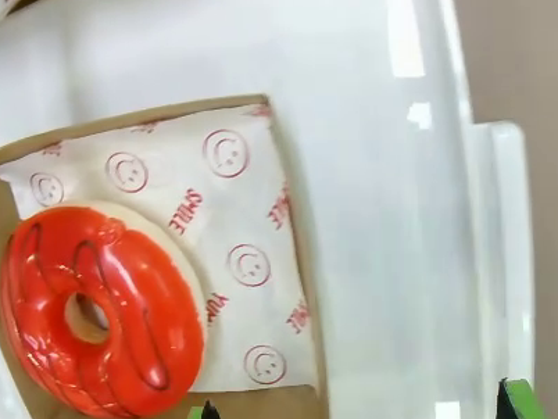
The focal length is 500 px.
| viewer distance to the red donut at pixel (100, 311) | 187 mm |
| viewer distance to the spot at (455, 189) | 169 mm |
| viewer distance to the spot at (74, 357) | 183 mm |
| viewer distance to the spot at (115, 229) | 176 mm |
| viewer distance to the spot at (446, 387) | 188 mm |
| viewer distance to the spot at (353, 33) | 168 mm |
